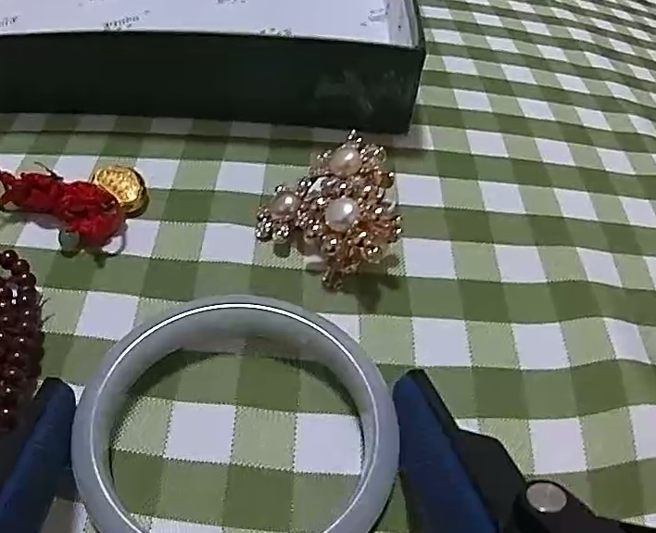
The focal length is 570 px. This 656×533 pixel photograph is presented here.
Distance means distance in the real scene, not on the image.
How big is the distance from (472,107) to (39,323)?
0.175 m

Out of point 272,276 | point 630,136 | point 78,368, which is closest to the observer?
point 78,368

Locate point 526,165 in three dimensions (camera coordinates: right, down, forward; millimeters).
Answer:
(73, -35, 196)

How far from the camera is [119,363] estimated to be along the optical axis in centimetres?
12.0

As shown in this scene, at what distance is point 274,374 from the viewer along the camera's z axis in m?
0.134

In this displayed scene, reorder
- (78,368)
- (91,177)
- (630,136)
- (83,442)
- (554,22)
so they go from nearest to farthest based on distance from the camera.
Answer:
(83,442), (78,368), (91,177), (630,136), (554,22)

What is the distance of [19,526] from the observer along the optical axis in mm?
72

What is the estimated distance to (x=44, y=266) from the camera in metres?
0.147

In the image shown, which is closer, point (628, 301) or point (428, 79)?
point (628, 301)

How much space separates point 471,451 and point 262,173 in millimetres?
117

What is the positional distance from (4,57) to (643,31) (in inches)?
14.31

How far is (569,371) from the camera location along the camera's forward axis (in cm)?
14.0

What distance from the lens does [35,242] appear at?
6.00 inches

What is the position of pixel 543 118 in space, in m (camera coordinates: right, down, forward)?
(0.091, -0.059, 0.218)

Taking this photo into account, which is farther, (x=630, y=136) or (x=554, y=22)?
(x=554, y=22)

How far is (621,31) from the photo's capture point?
0.299 m

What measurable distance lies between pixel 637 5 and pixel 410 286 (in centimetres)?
34.4

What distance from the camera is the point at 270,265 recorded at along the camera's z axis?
0.510ft

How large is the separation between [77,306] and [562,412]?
129 mm

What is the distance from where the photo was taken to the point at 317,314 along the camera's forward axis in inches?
5.26

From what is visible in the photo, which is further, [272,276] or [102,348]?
[272,276]

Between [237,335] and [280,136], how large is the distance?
0.085 metres

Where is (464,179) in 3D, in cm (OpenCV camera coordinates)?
(4.7, -2.9, 18.7)
